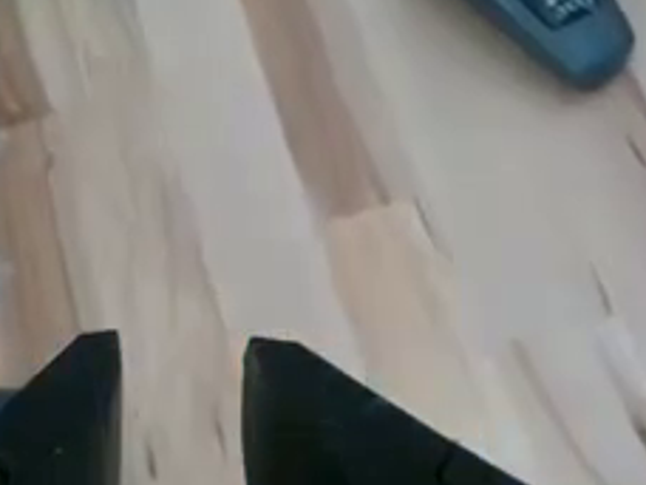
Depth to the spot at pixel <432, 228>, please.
14.3 inches.
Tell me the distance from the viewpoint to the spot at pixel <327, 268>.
14.1 inches.
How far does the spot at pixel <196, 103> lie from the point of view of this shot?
15.2 inches.
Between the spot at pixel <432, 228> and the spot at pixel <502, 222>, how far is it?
1.0 inches.
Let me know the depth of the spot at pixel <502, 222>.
14.3 inches.
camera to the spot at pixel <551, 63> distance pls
14.6 inches.
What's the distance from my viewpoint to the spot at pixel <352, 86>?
15.2 inches.
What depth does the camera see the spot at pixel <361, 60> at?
15.4 inches.
